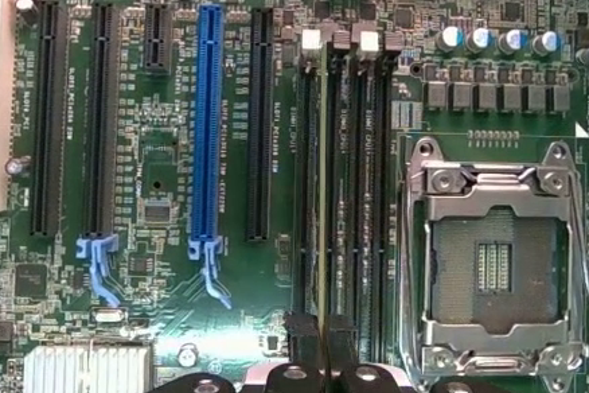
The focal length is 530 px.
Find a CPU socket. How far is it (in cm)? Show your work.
Pixel: (498, 296)
Opposite edges: (496, 374), (503, 163)
Size in pixels = sqrt((503 - 496)^2 + (374 - 163)^2) = 211 px
Actual size ≈ 8.4 cm
Depth = focal length * actual size / size in pixels = 530 * 8.4 / 211 = 21.1 cm
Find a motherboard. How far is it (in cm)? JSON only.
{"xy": [229, 124], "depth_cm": 21.2}
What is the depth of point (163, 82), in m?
0.212
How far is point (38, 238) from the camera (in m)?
0.206
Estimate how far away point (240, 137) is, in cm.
21.2
